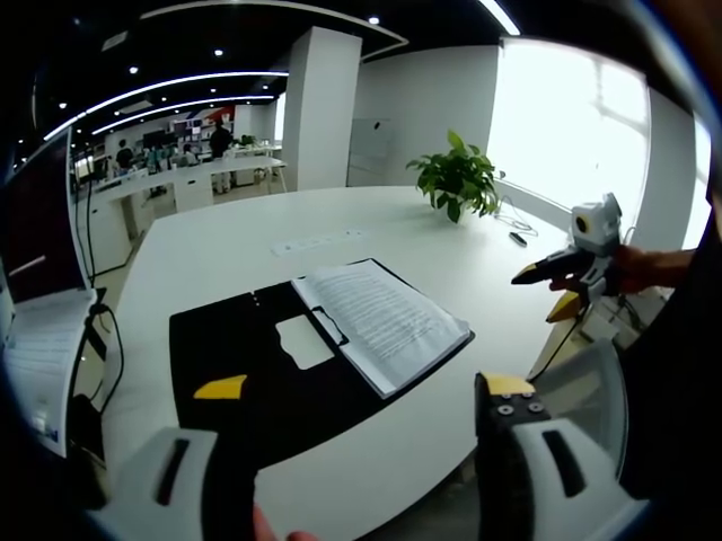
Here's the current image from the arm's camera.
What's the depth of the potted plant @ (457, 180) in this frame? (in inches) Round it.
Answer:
~33 inches.
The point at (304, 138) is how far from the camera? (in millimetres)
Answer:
~2451 millimetres.
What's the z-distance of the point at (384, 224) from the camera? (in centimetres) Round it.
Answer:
~83 centimetres.
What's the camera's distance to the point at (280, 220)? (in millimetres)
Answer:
~779 millimetres.
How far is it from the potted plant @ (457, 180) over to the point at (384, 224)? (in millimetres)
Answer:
~351 millimetres.
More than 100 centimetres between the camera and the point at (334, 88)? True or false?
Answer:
True.
